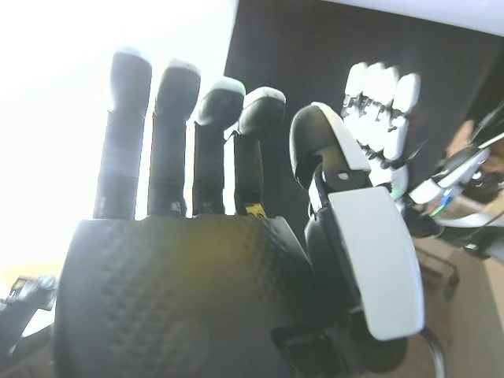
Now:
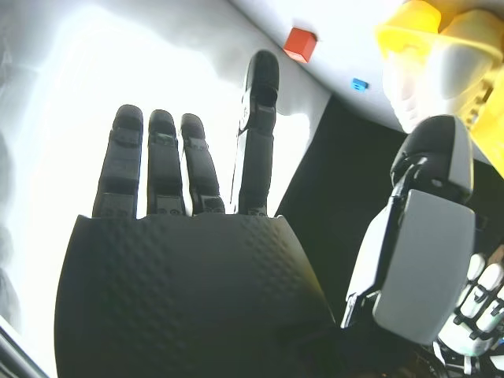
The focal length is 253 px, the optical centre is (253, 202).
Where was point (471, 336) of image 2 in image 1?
[382, 166]
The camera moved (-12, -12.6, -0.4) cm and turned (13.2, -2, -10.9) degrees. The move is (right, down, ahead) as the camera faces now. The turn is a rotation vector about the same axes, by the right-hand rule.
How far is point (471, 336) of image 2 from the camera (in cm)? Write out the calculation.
Match in image 1: (382, 166)
Lens distortion: too large to triangulate
Depth by eye ≈ 33.0 cm
